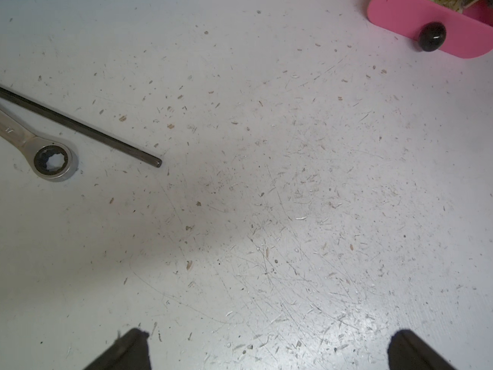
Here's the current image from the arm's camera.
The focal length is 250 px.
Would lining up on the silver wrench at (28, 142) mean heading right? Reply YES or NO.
NO
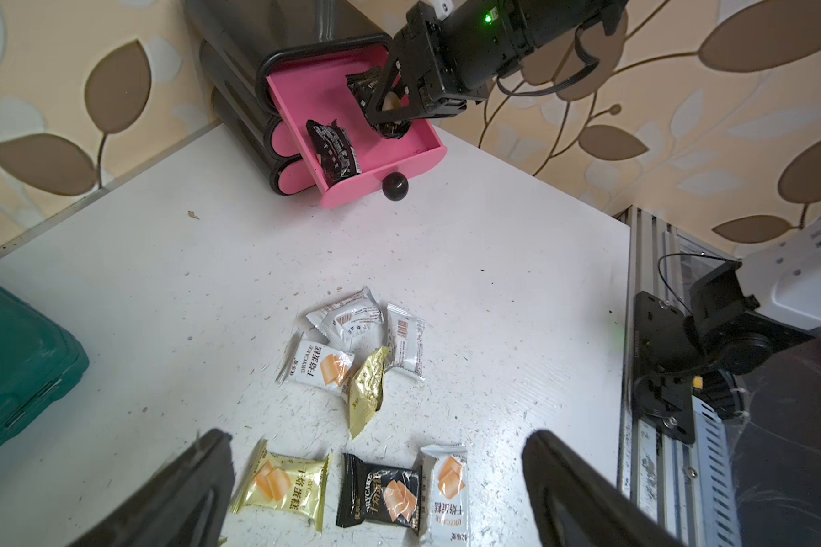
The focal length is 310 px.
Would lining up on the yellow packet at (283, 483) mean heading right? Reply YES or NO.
NO
